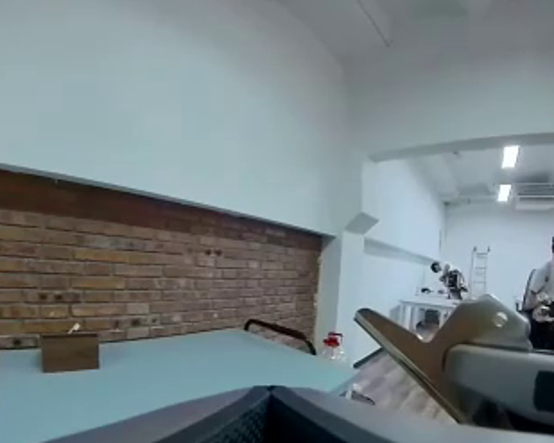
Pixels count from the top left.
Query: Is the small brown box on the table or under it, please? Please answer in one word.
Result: On
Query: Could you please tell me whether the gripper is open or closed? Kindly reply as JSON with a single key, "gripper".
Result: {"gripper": "open"}
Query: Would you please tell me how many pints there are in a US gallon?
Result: There are eight pints in a US gallon.
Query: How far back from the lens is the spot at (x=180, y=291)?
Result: Roughly 1.25 meters
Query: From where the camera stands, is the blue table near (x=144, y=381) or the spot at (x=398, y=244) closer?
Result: The blue table near (x=144, y=381)
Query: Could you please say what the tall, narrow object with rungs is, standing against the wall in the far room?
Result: A ladder
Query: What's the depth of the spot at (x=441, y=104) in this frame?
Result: Roughly 1.87 meters
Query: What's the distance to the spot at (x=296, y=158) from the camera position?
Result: Roughly 1.79 meters
